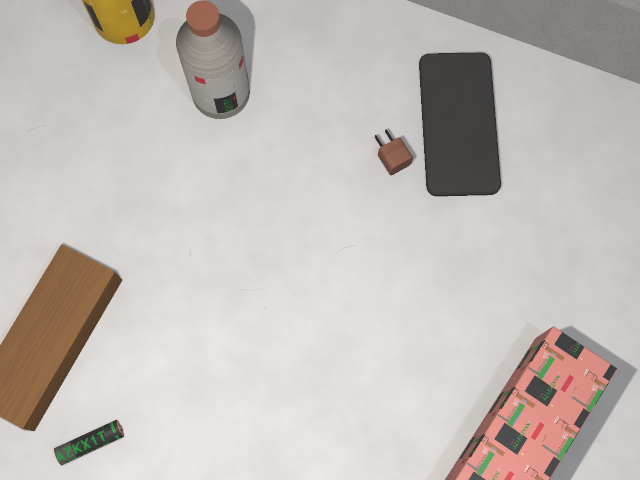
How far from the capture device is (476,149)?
985 mm

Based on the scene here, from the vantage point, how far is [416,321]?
0.946 meters

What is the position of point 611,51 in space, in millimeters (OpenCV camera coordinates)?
(590, -381, 1886)

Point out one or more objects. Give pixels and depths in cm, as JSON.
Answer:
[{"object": "bottle", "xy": [213, 61], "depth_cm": 87.8}, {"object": "charger", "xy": [394, 154], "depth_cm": 96.3}]

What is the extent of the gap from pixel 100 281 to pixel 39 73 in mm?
258

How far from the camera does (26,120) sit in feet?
3.277

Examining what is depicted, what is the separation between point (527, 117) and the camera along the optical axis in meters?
1.003

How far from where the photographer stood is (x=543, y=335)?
89.5 centimetres

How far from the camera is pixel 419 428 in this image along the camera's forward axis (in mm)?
919

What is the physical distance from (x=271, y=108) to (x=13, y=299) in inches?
13.14

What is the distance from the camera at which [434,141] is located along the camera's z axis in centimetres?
98.7

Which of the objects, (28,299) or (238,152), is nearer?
(28,299)

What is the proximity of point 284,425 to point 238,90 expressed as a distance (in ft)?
1.119

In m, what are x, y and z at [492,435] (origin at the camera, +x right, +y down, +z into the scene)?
(0.156, 0.177, 0.845)

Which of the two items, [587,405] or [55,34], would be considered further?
[55,34]

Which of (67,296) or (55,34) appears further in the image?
(55,34)

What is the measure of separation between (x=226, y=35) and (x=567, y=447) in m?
0.491

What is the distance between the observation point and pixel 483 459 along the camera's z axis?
83.9cm
